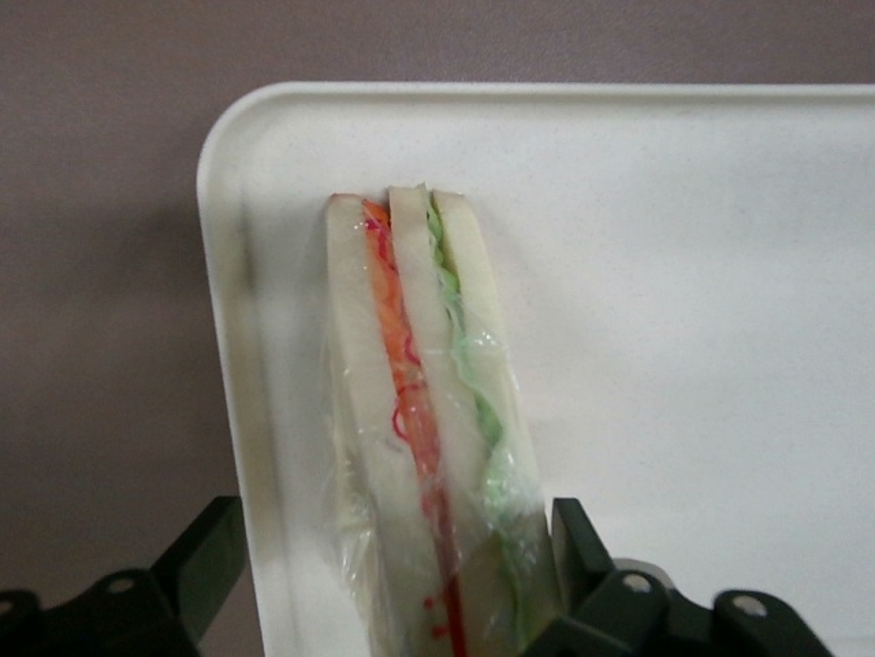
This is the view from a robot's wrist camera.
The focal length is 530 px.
Query: So how far away from us is the sandwich at pixel (425, 438) in this picture, in centimetres? Round it.
Result: 14 centimeters
Query: Check the wrist cam and decide if the hand goes up or down to aim at the sandwich at pixel (425, 438).
Result: up
